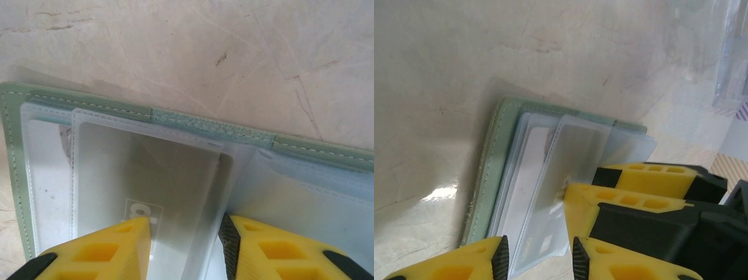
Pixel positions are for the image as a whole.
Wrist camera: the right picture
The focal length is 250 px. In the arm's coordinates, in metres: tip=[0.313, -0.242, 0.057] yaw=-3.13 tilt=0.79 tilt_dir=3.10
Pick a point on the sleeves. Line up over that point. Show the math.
Sleeves: at (581, 154)
Where the gripper would land: (491, 210)
Gap right in the image ≈ 0.066 m
Gap up in the image ≈ 0.002 m
Image right, in the arm's axes = (cos(yaw), sin(yaw)) = (cos(-3.13), sin(-3.13)) = (-1.000, -0.012)
Image up, in the arm's axes = (-sin(yaw), cos(yaw)) = (0.012, -1.000)
Move = gap right × image right + gap up × image up = 0.066 × (-1.000, -0.012) + 0.002 × (0.012, -1.000) = (-0.066, -0.003) m
New position = tip + move = (0.313, -0.242) + (-0.066, -0.003) = (0.247, -0.245) m
Distance to move = √((-0.066)² + (-0.003)²) = 0.066 m
Lined up already (within 0.02 m)? 0.066 ≥ 0.02, so no
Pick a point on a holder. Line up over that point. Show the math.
Holder: at (495, 147)
Where the gripper would land: (491, 210)
Gap right in the image ≈ 0.006 m
Gap up in the image ≈ 0.028 m
Image right, in the arm's axes = (cos(yaw), sin(yaw)) = (cos(-3.13), sin(-3.13)) = (-1.000, -0.012)
Image up, in the arm's axes = (-sin(yaw), cos(yaw)) = (0.012, -1.000)
Move = gap right × image right + gap up × image up = 0.006 × (-1.000, -0.012) + 0.028 × (0.012, -1.000) = (-0.006, -0.028) m
New position = tip + move = (0.313, -0.242) + (-0.006, -0.028) = (0.307, -0.270) m
Distance to move = √((-0.006)² + (-0.028)²) = 0.029 m
Lined up already (within 0.02 m)? 0.029 ≥ 0.02, so no
